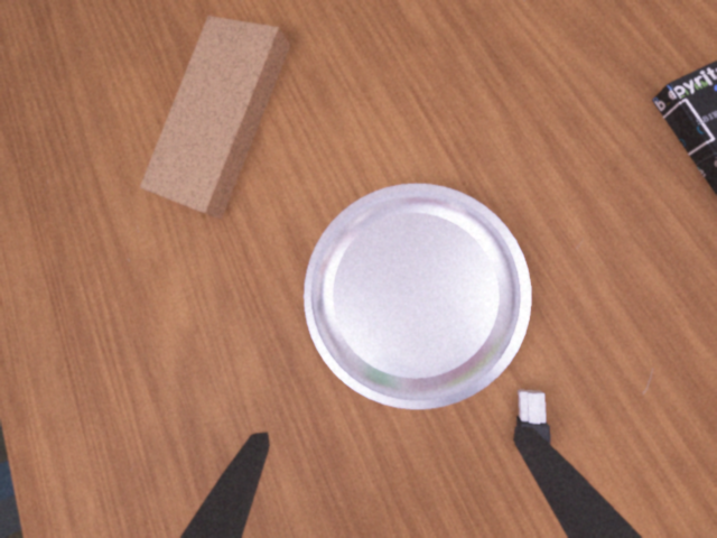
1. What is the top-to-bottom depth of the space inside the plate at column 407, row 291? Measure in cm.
About 1.2 centimetres.
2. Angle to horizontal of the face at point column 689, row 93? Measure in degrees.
About 0°.
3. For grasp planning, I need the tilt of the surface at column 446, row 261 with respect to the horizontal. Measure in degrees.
About 0°.
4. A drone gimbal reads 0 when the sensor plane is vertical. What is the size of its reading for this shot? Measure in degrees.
About 73°.
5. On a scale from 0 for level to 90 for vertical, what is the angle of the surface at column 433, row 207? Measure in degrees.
About 28°.
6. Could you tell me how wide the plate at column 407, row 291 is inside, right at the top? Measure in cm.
About 12.4 centimetres.
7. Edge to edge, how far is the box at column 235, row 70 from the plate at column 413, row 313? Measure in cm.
About 9.0 centimetres.
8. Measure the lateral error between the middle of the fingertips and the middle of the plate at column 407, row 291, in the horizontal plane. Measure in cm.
About 5.6 centimetres.
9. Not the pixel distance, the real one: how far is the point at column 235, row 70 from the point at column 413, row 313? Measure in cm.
About 22.0 centimetres.
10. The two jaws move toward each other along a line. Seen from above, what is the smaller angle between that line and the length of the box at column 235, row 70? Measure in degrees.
About 66°.
